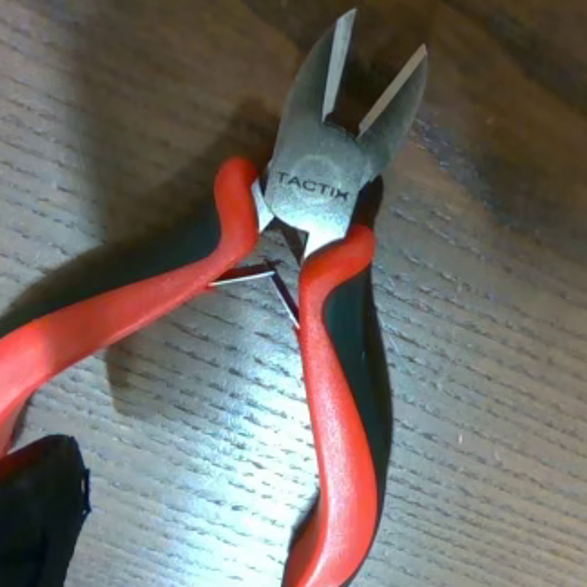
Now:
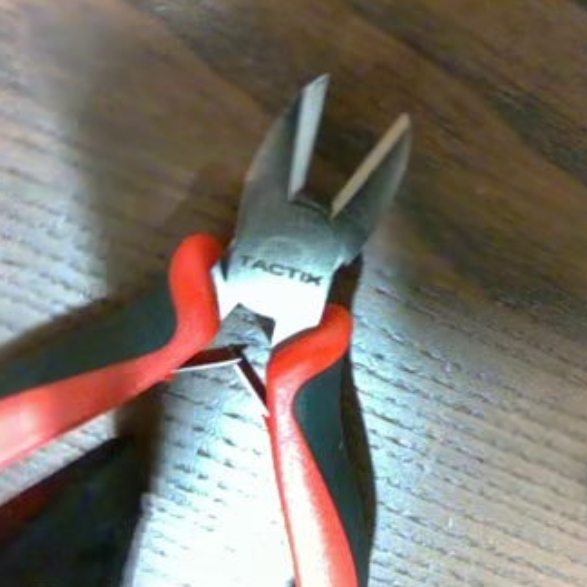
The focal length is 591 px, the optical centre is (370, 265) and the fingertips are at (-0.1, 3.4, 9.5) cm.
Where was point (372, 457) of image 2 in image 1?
[389, 375]
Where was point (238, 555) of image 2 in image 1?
[265, 472]
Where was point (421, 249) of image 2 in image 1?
[435, 174]
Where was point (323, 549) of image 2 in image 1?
[347, 452]
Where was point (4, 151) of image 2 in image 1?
[64, 85]
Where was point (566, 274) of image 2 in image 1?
[566, 200]
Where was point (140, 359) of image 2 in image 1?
[186, 270]
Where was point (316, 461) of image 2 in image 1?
[341, 366]
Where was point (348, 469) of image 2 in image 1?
[369, 380]
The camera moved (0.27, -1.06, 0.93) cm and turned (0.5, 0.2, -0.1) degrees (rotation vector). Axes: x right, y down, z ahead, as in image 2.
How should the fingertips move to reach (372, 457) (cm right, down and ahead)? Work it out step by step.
In image 1: (389, 375)
Lens distortion: small
With the camera's turn undone = (389, 375) rotated by (-0.5, -0.2, 0.1) degrees = (387, 380)
Disparity in y = 380 − 457 = -77 px
Pixels from centre = 380 − 265 = 115 px
Depth = (focal length × move down − pixels from centre × move ahead) ÷ disparity = (591 × (-1.06) − 115 × 0.93) ÷ (-77) = (-626.46 − 106.95) ÷ (-77) = -733.41 ÷ (-77) = 9.5 cm
Right of the camera = (x − centre x) × depth ÷ focal length = (372 − 370) × 9.5 ÷ 591 = 0.0 cm
Down from the camera = (y − centre y) × depth ÷ focal length = (457 − 265) × 9.5 ÷ 591 = 3.1 cm
Offset = (right, down, depth) − fingertips = (0.0, 3.1, 9.5) − (-0.1, 3.4, 9.5) = (0.1, -0.3, 0.0) cm
Would closing now pinch that exact spot? yes
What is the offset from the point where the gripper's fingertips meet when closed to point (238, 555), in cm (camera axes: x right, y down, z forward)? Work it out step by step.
In image 1: (265, 472)
Lens distortion: small
With the camera's turn undone = (265, 472) rotated by (-0.5, -0.2, 0.1) degrees = (262, 478)
Disparity in y = 478 − 555 = -77 px
Pixels from centre = 478 − 265 = 213 px
Depth = (focal length × move down − pixels from centre × move ahead) ÷ disparity = (591 × (-1.06) − 213 × 0.93) ÷ (-77) = (-626.46 − 198.09) ÷ (-77) = -824.55 ÷ (-77) = 10.7 cm
Right of the camera = (x − centre x) × depth ÷ focal length = (238 − 370) × 10.7 ÷ 591 = -2.4 cm
Down from the camera = (y − centre y) × depth ÷ focal length = (555 − 265) × 10.7 ÷ 591 = 5.3 cm
Offset = (right, down, depth) − fingertips = (-2.4, 5.3, 10.7) − (-0.1, 3.4, 9.5) = (-2.3, 1.9, 1.2) cm
Would closing now pinch that exact spot? no
